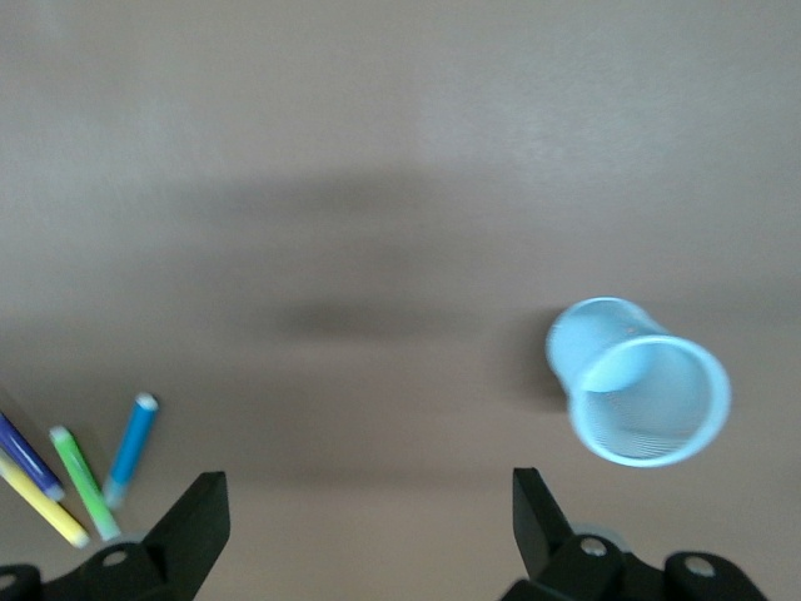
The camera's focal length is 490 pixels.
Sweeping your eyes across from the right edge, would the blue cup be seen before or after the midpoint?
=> before
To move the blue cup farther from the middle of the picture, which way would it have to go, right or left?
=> right
